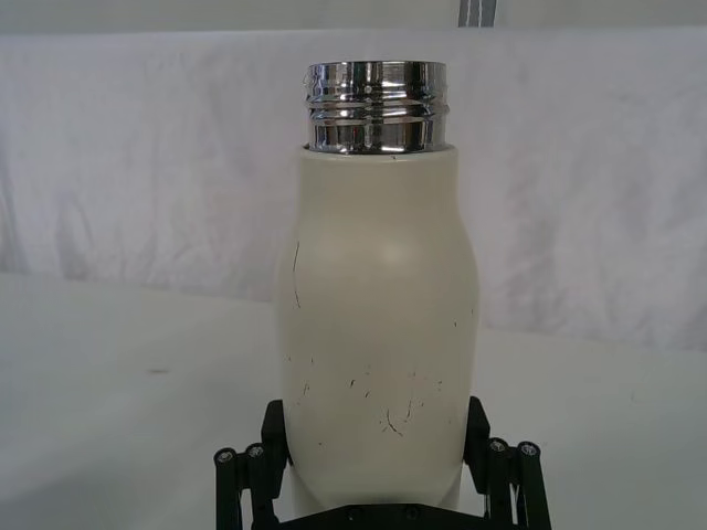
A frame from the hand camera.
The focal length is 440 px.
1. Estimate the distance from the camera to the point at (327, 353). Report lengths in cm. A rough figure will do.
12 cm
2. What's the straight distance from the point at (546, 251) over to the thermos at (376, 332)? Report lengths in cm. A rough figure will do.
41 cm
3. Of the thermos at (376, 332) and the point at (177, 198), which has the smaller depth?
the thermos at (376, 332)
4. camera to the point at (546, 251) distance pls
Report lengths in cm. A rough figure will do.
48 cm
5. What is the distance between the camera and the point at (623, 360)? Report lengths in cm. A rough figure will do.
41 cm
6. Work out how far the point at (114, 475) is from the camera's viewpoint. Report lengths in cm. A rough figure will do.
27 cm
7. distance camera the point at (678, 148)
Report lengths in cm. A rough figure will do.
42 cm
